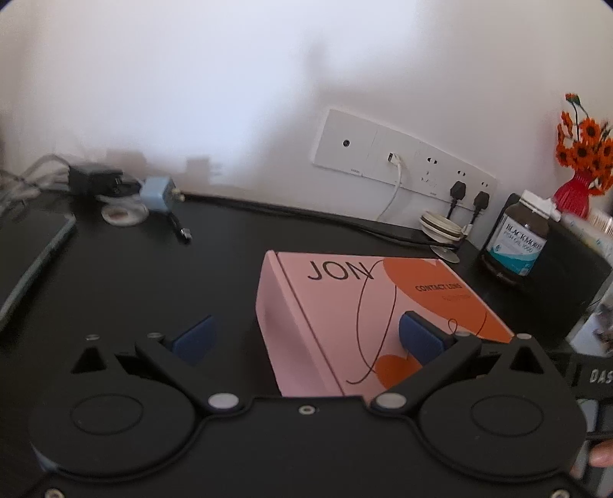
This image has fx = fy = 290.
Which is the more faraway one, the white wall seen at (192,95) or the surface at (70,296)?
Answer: I'd go with the white wall seen at (192,95).
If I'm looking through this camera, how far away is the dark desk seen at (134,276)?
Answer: About 21 centimetres.
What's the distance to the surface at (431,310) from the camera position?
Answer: 18 centimetres or so.
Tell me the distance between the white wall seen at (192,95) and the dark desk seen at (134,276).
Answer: Estimated: 26 centimetres.
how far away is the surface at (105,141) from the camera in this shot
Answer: Approximately 32 centimetres.
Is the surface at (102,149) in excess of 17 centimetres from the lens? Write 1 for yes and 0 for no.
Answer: 1
